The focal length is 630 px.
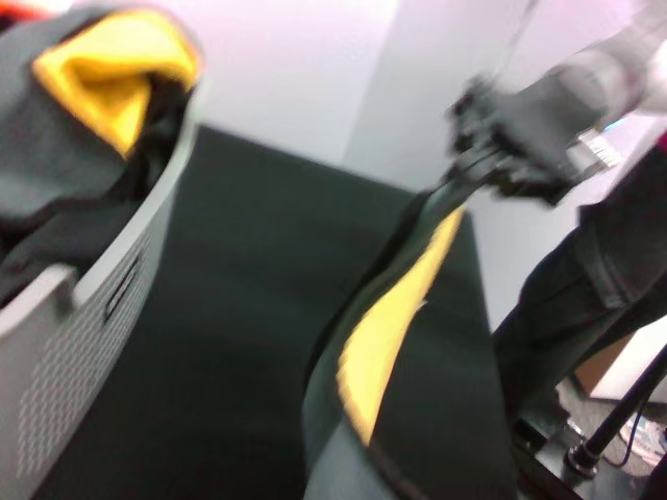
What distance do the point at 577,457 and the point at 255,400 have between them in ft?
3.64

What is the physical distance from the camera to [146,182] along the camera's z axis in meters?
0.47

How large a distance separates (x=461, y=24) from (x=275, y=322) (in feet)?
1.74

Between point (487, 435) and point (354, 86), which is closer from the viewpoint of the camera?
point (487, 435)

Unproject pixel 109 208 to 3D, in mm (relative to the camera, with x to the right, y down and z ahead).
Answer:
(-146, -30, 430)

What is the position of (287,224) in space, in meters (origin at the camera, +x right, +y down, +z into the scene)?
(-0.049, -0.036, 0.788)

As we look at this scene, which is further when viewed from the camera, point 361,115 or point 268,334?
point 361,115

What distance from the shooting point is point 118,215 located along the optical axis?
432 millimetres

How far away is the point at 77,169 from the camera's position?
42.6 cm

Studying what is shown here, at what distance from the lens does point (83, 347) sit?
405mm

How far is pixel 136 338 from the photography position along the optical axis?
56.3cm

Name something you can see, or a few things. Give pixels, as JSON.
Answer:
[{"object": "stand", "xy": [616, 416]}, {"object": "towel", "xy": [392, 322]}]

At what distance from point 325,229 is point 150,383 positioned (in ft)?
1.11

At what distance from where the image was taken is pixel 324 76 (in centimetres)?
85.5

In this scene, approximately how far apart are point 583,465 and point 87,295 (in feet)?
4.39

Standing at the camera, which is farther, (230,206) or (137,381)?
(230,206)

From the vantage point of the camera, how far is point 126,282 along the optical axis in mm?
458

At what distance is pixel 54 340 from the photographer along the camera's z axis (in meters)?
0.34
